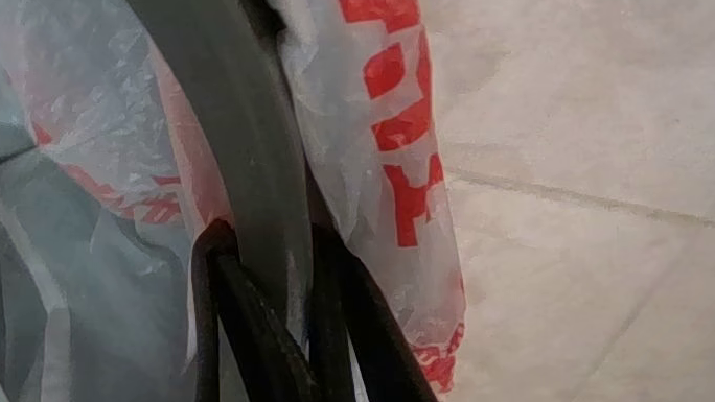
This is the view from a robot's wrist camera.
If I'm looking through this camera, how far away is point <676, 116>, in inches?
Approximately 16.6 in.

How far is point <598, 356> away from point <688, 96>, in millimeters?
Approximately 206 mm.

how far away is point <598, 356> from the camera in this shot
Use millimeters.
Approximately 528 mm.

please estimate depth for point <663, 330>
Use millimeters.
Approximately 517 mm.

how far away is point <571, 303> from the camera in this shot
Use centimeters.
Approximately 49.5 cm.

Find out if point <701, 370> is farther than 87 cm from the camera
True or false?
False.

